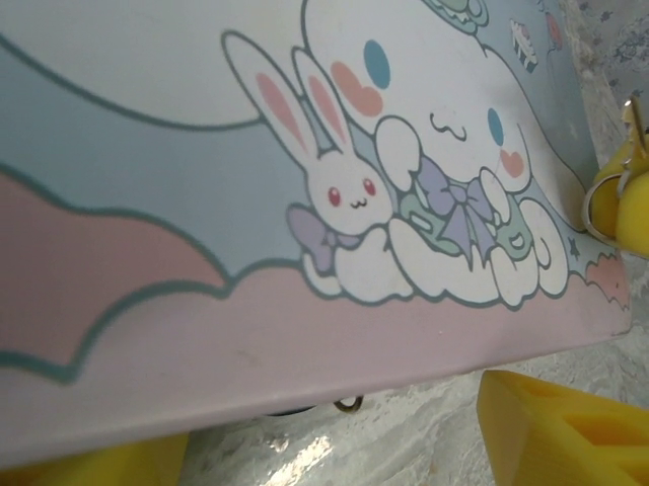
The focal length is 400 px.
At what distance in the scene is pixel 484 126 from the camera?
7.6 centimetres

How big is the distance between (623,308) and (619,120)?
0.507m

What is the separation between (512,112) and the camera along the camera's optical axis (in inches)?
3.41

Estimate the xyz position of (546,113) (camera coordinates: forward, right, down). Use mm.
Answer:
(99, 55, -33)

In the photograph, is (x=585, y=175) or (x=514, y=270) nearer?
(x=514, y=270)

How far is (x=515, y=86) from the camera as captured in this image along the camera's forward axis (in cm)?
9.0

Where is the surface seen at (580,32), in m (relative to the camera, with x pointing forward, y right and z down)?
(0.476, 0.304, -0.255)

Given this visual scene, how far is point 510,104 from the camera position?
87 millimetres

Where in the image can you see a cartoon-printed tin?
(203, 203)

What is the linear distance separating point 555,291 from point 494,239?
24mm

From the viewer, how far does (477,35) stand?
0.270 ft

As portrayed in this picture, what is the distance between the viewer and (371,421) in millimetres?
137

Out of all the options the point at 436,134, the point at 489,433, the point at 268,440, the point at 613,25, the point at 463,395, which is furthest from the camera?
the point at 613,25

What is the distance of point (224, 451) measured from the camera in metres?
0.104

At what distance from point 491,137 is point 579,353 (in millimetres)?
241

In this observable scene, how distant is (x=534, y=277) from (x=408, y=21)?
52 mm

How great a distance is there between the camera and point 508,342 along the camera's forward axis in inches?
2.57

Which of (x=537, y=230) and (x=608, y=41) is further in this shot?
(x=608, y=41)
